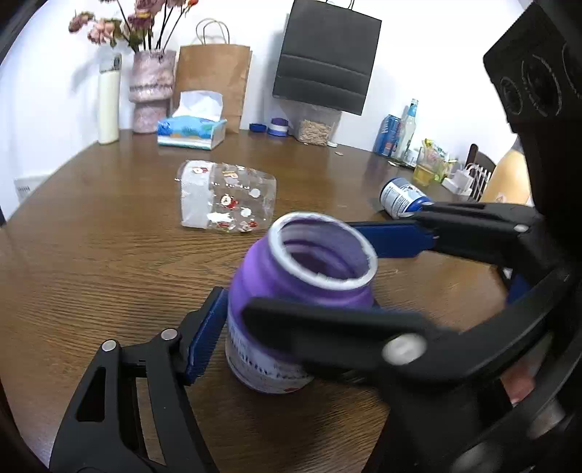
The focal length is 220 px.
Question: The point at 321,402: more than 0.06m from the lens or not? Return a boolean.
Answer: true

Question: Estimate how far from the lens the point at 320,151 is. No need to be exact.
Answer: 0.59m

Question: How far would I have to move to get from the point at 151,259 to the point at 321,402 in a straight line? No need to be exact.
Answer: 0.18m

